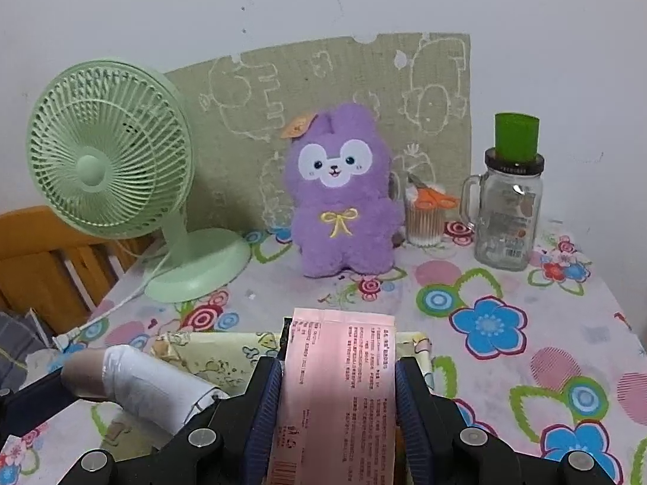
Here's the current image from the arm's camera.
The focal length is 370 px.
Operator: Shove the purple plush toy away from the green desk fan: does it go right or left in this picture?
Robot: right
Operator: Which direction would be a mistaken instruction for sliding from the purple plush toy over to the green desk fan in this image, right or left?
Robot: right
